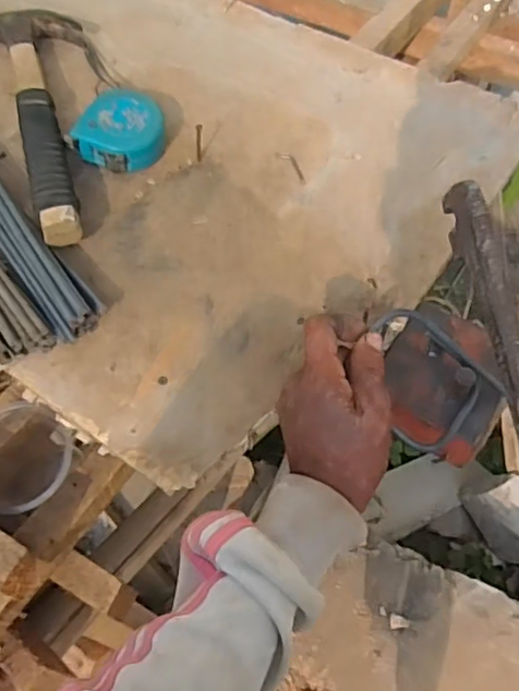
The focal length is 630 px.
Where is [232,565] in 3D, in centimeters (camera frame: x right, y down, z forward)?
(-1.6, 13.0, 37.9)

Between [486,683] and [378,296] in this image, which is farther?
[486,683]

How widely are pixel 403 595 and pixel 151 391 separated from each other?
1050mm

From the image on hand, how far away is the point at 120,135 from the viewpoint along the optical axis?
57.3cm

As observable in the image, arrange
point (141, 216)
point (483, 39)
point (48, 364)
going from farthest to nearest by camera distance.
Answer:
point (483, 39) → point (141, 216) → point (48, 364)

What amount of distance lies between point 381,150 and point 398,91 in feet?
0.273

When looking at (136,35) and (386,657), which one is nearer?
(136,35)

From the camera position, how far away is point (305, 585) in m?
0.381

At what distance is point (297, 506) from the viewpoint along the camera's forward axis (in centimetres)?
40.0

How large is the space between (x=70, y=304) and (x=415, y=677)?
44.78 inches

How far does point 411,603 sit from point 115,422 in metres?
1.069

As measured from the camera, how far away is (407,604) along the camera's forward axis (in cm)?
133.7

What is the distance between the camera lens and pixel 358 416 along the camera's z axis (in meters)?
0.413

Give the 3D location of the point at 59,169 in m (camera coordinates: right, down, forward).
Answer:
(-0.179, -0.158, 0.550)

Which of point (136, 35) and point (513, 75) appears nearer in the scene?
point (136, 35)

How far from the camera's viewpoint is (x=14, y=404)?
54.5 centimetres

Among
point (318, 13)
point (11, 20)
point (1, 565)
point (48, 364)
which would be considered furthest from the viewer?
point (318, 13)

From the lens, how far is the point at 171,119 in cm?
62.7

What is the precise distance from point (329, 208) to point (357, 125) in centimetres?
10.7

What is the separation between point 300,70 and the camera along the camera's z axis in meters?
0.661

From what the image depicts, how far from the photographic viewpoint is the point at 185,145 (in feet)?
2.012

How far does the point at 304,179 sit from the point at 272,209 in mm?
48

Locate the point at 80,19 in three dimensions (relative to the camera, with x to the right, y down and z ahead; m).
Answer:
(-0.208, -0.379, 0.706)
